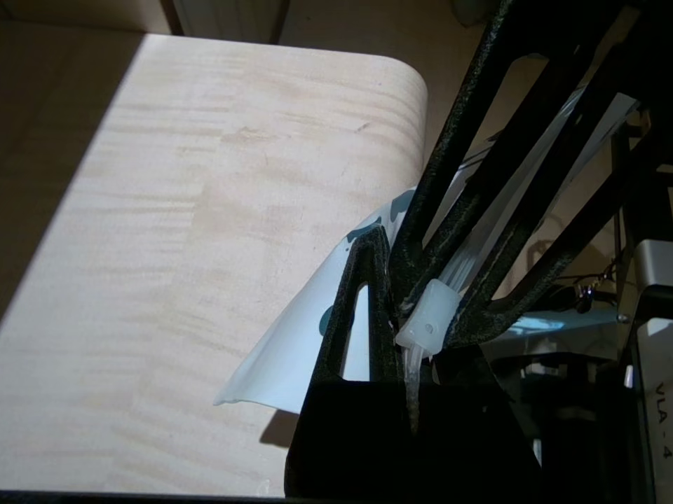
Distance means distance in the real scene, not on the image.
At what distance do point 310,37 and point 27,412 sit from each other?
142.7 centimetres

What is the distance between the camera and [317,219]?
0.867ft

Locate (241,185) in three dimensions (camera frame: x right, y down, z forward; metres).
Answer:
(-0.057, -0.039, 0.275)

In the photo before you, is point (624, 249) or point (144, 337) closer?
point (144, 337)

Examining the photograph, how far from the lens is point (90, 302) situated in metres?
0.242

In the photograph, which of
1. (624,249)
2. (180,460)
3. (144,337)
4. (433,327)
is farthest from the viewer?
(624,249)

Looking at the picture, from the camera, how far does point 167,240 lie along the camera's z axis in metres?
0.258

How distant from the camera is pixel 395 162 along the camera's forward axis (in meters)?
0.287

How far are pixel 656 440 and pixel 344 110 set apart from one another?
378mm

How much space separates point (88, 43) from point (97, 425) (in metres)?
0.271

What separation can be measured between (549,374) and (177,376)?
74.4cm

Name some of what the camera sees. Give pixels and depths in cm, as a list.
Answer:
- slider (428,325): 7.8 cm

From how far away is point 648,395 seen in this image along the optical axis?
0.398 meters

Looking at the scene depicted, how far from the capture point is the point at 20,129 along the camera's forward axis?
29.8cm

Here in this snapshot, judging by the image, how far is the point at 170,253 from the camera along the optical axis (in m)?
0.255

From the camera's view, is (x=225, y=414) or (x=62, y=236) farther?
(x=62, y=236)

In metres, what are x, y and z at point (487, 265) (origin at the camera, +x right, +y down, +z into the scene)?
(0.027, 0.002, 0.079)

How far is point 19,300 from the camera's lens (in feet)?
0.794
